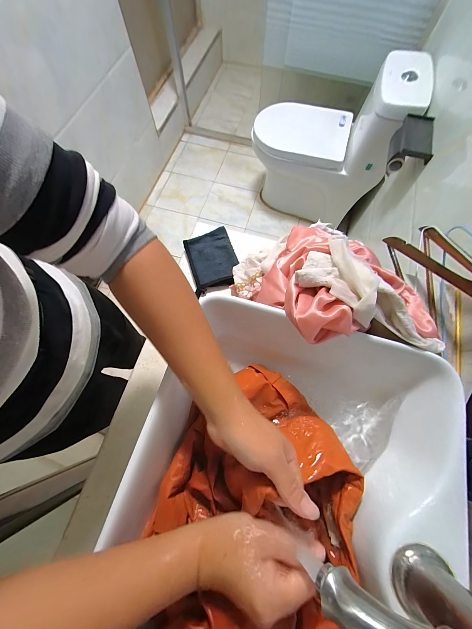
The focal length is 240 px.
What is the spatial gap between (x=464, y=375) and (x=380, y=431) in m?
0.199

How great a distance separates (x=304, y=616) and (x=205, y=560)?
16.3 centimetres

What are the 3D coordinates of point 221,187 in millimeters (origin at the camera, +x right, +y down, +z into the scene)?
(-88, -791, 1492)

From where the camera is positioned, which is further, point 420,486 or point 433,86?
point 433,86

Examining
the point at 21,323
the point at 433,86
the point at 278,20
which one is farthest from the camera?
the point at 278,20

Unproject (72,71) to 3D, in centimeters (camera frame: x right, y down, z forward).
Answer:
(-52.6, -78.5, 77.2)

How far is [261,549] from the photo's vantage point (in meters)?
0.210

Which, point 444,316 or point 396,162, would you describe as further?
point 396,162

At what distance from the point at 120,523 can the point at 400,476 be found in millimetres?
336

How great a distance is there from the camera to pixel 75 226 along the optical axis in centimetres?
19.1

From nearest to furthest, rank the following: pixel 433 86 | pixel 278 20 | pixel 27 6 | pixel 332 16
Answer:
pixel 27 6
pixel 433 86
pixel 332 16
pixel 278 20

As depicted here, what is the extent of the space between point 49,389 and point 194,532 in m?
0.254

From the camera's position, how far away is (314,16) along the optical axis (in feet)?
3.666

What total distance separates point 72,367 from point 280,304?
12.35 inches

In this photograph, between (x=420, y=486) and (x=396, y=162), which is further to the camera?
(x=396, y=162)

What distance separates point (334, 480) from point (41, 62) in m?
1.283

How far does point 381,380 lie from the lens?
1.164 ft

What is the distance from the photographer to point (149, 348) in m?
0.441

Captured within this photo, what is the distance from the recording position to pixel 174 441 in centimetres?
32.8

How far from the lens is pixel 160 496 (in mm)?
283

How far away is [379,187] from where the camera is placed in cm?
112.7

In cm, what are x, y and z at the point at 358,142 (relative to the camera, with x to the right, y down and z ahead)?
(56.0, -78.6, 109.4)

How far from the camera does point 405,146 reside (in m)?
0.836
